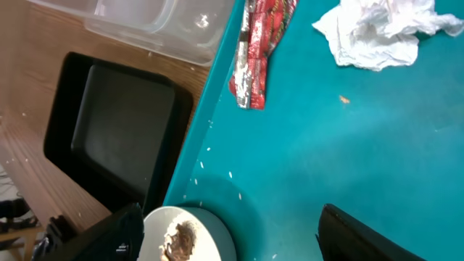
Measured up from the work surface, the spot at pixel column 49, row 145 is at 1.5in.
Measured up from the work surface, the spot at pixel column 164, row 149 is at 1.2in.
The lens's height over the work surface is 9.1in.
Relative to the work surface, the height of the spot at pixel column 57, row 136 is 1.1in.
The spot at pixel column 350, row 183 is 0.0in above the work surface.
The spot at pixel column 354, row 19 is 0.8in above the work surface.
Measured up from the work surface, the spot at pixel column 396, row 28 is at 0.9in.
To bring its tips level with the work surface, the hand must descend 5.8in.
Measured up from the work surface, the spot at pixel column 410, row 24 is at 0.8in.
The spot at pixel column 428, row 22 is 0.7in above the work surface.
